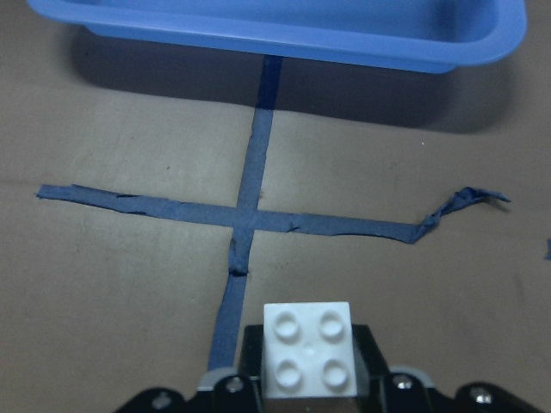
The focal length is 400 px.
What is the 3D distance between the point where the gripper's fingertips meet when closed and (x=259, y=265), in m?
0.04

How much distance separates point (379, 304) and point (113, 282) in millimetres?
115

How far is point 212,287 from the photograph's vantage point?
172 millimetres

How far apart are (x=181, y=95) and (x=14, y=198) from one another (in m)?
0.10

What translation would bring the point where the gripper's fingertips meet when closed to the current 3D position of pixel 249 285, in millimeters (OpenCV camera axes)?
(-24, -25, 12)

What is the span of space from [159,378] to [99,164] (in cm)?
10.8

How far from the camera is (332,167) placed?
197 mm

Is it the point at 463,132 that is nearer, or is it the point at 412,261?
the point at 412,261

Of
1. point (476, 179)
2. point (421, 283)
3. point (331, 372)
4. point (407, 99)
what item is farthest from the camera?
point (407, 99)

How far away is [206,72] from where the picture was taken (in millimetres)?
226

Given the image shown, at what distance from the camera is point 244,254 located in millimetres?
178

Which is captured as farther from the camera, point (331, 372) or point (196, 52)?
point (196, 52)

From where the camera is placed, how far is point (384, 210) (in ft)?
0.61

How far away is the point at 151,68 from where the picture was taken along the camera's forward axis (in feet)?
0.75

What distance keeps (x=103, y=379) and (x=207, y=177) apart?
9.8cm

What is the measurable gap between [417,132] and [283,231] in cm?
8.8

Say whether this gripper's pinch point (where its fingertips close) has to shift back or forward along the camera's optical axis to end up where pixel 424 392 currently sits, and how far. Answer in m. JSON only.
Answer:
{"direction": "back", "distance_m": 0.057}

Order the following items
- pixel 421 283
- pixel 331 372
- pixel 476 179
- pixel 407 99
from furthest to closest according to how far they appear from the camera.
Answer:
pixel 407 99 > pixel 476 179 > pixel 421 283 > pixel 331 372

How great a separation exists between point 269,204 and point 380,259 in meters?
0.06

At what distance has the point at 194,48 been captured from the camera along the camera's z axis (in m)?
0.23

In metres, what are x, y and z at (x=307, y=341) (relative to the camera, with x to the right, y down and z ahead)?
(0.010, 0.048, 0.140)

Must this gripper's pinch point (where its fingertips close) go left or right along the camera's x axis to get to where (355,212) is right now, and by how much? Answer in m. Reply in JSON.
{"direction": "right", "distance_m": 0.024}

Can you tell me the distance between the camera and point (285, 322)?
0.467 ft

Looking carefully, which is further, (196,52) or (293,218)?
(196,52)

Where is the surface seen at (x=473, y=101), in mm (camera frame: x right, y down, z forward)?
(103, -55, 213)

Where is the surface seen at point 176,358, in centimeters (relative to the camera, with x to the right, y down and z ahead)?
(-4.2, 6.2, 15.9)

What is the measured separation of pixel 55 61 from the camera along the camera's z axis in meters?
0.23
